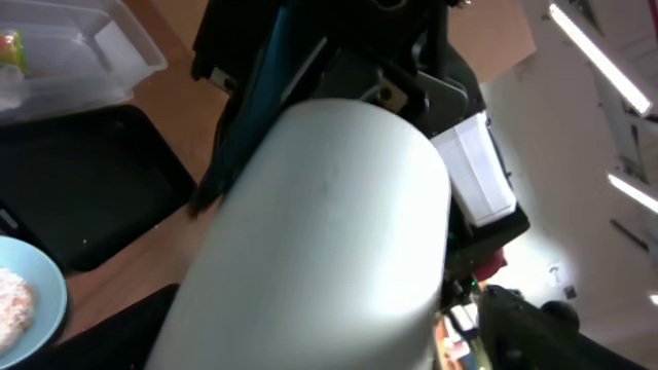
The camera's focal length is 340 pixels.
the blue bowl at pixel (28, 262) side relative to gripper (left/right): left
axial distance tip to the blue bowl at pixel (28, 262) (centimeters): 19.2
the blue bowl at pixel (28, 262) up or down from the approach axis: down
